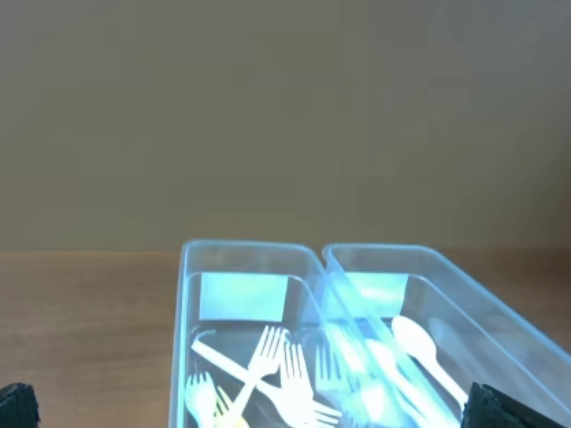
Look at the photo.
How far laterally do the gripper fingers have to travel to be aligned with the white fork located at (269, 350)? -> Right 16 mm.
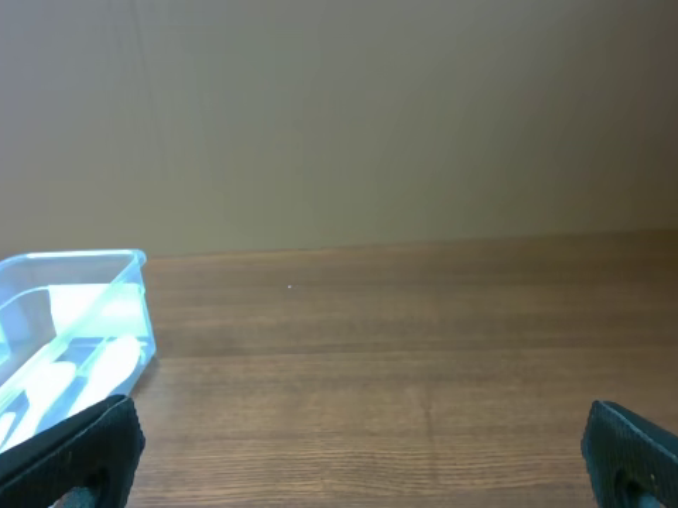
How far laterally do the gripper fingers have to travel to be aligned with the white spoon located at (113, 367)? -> Left 216 mm.
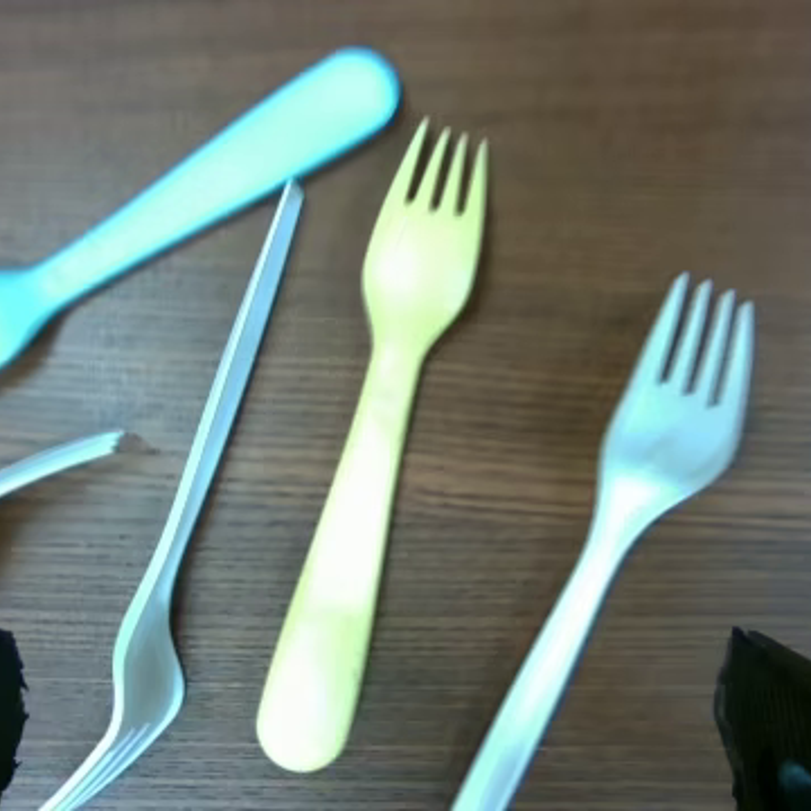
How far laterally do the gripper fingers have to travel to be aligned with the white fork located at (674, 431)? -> Right 70 mm.
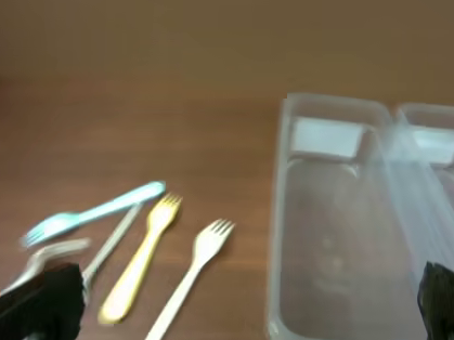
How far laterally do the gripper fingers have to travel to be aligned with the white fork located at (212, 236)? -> Left 45 mm.
